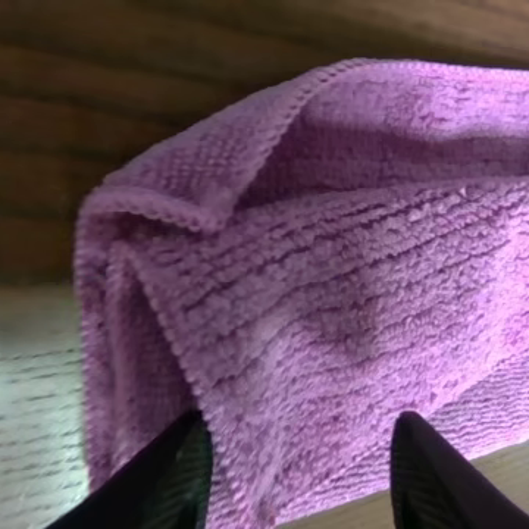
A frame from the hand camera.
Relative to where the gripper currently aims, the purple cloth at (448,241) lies 3.8 cm to the right and 2.6 cm up.
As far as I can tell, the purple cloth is 11.7 cm from the camera.
